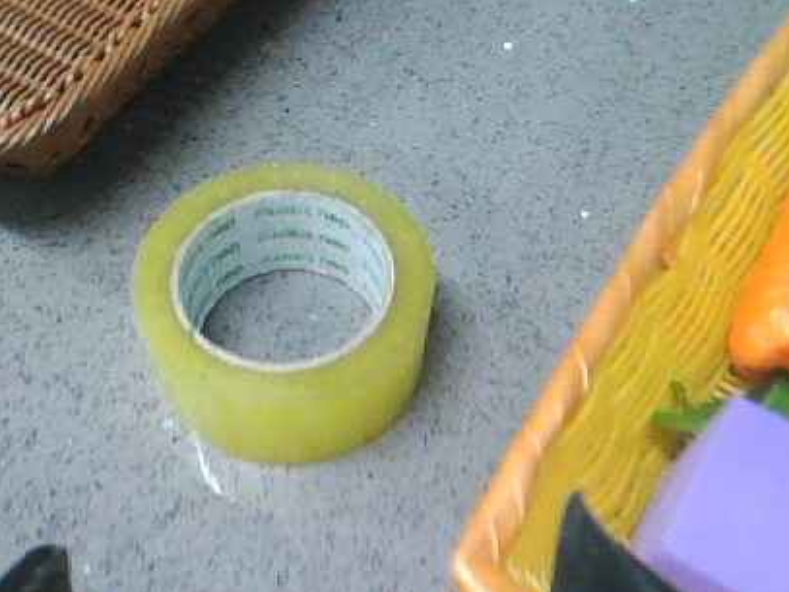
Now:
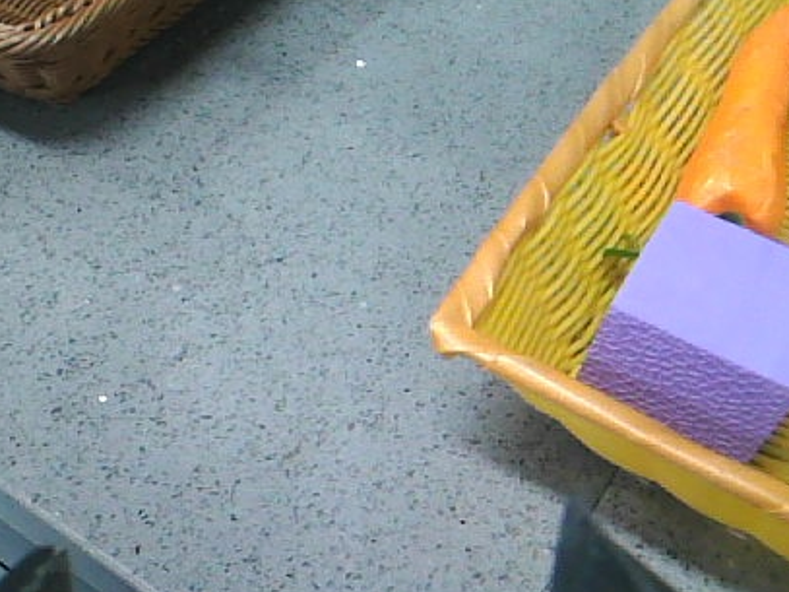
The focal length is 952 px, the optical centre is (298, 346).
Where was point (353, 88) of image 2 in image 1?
[365, 157]
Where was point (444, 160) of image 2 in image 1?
[466, 255]
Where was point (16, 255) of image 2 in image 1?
out of view
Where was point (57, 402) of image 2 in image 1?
hidden
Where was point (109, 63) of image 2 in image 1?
[90, 134]
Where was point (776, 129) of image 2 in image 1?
out of view
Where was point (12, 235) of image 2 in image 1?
out of view
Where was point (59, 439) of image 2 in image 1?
out of view
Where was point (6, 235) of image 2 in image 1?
out of view
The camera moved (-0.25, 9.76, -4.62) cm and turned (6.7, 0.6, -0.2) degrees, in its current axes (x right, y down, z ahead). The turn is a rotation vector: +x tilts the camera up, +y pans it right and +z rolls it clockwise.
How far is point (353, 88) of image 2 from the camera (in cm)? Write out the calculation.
Same point in image 1: (365, 157)
Lens distortion: small
With the camera's turn undone = (365, 157) rotated by (-6.7, -0.6, 0.2) degrees = (354, 271)
Parallax in y = 271 - 88 = 183 px
Pixels from centre = 271 - 346 = -75 px
Depth = (focal length * move down - pixels from centre * move ahead) / parallax = (952 * 9.76 - (-75) * (-4.62)) / 183 = (9291.52 - 346.5) / 183 = 8945.02 / 183 = 48.9 cm
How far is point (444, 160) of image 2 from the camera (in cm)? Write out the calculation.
Same point in image 1: (466, 255)
Lens distortion: small
With the camera's turn undone = (466, 255) rotated by (-6.7, -0.6, 0.2) degrees = (455, 367)
Parallax in y = 367 - 160 = 207 px
Pixels from centre = 367 - 346 = 21 px
Depth = (focal length * move down - pixels from centre * move ahead) / parallax = (952 * 9.76 - 21 * (-4.62)) / 207 = (9291.52 - (-97.02)) / 207 = 9388.54 / 207 = 45.4 cm
